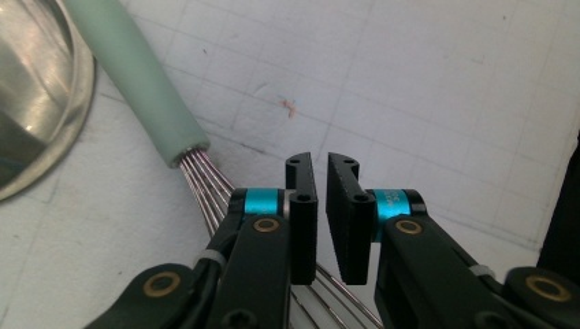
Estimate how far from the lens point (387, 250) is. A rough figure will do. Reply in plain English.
Point (387, 250) sits 7 cm from the camera.
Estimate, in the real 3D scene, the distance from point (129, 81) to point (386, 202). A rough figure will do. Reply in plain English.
The real-world distance between point (129, 81) and point (386, 202) is approximately 13 cm.
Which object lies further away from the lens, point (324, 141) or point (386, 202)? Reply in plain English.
Ranking point (324, 141) and point (386, 202) by depth, the farther comes out as point (324, 141).
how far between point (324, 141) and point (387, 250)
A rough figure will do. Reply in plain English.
The Euclidean distance from point (324, 141) to point (387, 250) measures 9 cm.
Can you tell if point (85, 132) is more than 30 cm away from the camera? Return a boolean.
false
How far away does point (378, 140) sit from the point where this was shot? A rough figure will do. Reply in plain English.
The distance from the camera to point (378, 140) is 15 cm.
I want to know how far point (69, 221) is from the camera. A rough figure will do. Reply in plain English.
The range from the camera to point (69, 221) is 15 cm.
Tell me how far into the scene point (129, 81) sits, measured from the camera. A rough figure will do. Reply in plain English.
The z-distance from the camera to point (129, 81) is 14 cm.
